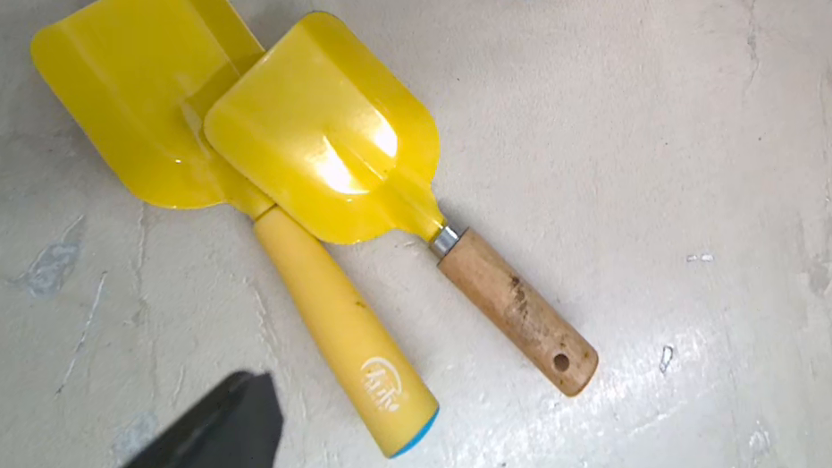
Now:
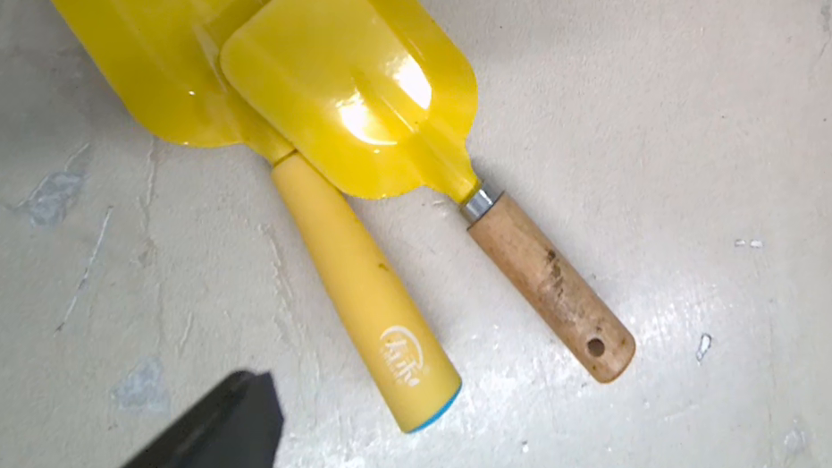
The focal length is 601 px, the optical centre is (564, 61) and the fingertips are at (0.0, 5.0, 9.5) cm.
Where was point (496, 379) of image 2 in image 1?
[473, 405]
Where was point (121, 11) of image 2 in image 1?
[112, 91]
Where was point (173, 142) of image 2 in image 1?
[162, 207]
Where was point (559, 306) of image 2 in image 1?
[525, 327]
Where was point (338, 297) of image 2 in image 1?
[320, 336]
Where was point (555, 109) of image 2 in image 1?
[512, 149]
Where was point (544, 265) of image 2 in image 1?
[509, 290]
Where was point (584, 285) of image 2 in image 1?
[547, 307]
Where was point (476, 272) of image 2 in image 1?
[448, 305]
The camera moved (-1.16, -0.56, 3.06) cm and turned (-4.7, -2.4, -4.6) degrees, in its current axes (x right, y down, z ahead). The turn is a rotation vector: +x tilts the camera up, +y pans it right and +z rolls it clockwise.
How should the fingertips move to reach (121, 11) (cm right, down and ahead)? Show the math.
In image 1: (112, 91)
Lens distortion: small
With the camera's turn undone = (112, 91) rotated by (4.7, 2.4, 4.6) degrees = (151, 7)
Disparity in x = 151 - 121 = 30 px
Pixels from centre = 151 - 564 = -413 px
Depth = (focal length * move right - pixels from centre * move ahead) / disparity = (601 * (-1.16) - (-413) * 3.06) / 30 = (-697.16 - (-1263.78)) / 30 = 566.62 / 30 = 18.9 cm
Right of the camera = (x - centre x) * depth / focal length = (121 - 564) * 18.9 / 601 = -13.9 cm
Down from the camera = (y - centre y) * depth / focal length = (11 - 61) * 18.9 / 601 = -1.6 cm
Offset = (right, down, depth) - fingertips = (-13.9, -1.6, 18.9) - (0.0, 5.0, 9.5) = (-13.9, -6.6, 9.4) cm
Between the fingers? no
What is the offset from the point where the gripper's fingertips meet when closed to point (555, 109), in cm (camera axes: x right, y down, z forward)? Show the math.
In image 1: (512, 149)
Lens distortion: small
With the camera's turn undone = (512, 149) rotated by (4.7, 2.4, 4.6) degrees = (533, 96)
Disparity in x = 533 - 555 = -22 px
Pixels from centre = 533 - 564 = -31 px
Depth = (focal length * move right - pixels from centre * move ahead) / disparity = (601 * (-1.16) - (-31) * 3.06) / (-22) = (-697.16 - (-94.86)) / (-22) = -602.3 / (-22) = 27.4 cm
Right of the camera = (x - centre x) * depth / focal length = (555 - 564) * 27.4 / 601 = -0.4 cm
Down from the camera = (y - centre y) * depth / focal length = (109 - 61) * 27.4 / 601 = 2.2 cm
Offset = (right, down, depth) - fingertips = (-0.4, 2.2, 27.4) - (0.0, 5.0, 9.5) = (-0.4, -2.8, 17.9) cm
Between the fingers? no
